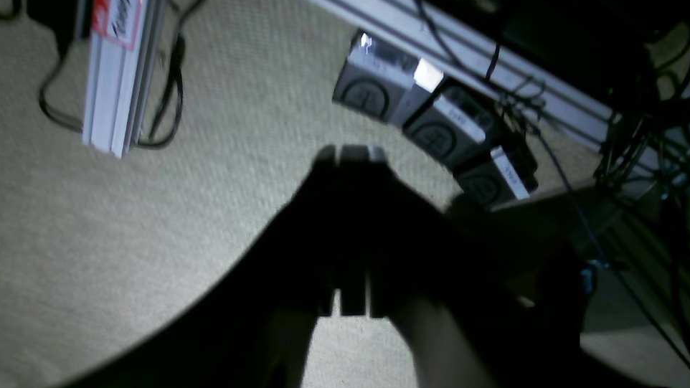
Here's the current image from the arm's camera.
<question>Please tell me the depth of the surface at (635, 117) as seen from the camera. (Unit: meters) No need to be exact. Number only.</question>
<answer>0.53</answer>
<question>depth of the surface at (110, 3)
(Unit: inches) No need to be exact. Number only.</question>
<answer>20</answer>
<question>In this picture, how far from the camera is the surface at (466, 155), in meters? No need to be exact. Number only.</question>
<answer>0.61</answer>
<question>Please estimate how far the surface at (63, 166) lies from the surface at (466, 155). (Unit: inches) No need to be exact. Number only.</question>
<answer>29</answer>
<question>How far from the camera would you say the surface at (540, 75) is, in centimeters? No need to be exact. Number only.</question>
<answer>50</answer>
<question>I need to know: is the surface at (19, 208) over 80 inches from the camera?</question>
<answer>No</answer>
